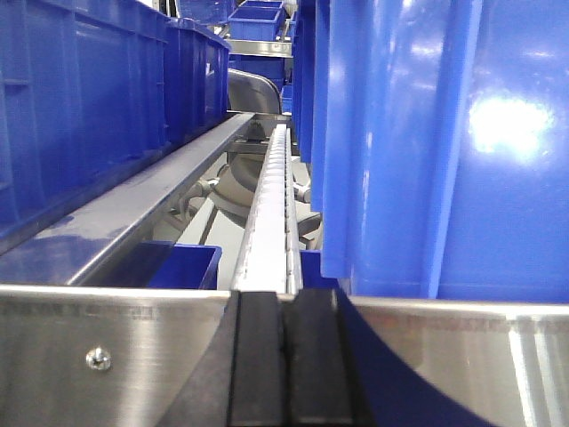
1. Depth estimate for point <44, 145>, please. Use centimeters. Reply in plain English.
Looking through the camera, point <44, 145> is about 28.7 centimetres away.
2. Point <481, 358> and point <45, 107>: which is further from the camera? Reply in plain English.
In terms of distance to the camera, between point <481, 358> and point <45, 107> the larger belongs to point <45, 107>.
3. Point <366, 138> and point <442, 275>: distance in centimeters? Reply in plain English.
Between point <366, 138> and point <442, 275>, the distance is 7.3 centimetres.
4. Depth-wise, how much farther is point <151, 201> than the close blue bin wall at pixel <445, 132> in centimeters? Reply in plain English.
From the viewpoint, point <151, 201> is farther than the close blue bin wall at pixel <445, 132> by approximately 19.6 centimetres.
